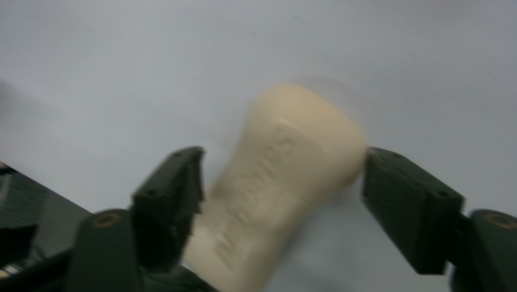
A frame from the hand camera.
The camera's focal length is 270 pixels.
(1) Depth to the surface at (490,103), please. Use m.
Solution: 0.108 m
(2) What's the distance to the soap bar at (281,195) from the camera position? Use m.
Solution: 0.109 m
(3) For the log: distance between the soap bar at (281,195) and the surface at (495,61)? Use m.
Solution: 0.103 m
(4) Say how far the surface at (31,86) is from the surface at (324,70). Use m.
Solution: 0.173 m
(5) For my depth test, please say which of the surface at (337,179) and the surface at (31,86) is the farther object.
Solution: The surface at (31,86)
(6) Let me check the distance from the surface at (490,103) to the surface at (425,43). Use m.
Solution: 0.036 m
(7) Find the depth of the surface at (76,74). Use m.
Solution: 0.153 m
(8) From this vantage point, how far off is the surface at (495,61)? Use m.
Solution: 0.107 m
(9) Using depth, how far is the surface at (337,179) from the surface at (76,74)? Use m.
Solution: 0.155 m
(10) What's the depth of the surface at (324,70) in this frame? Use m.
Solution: 0.122 m
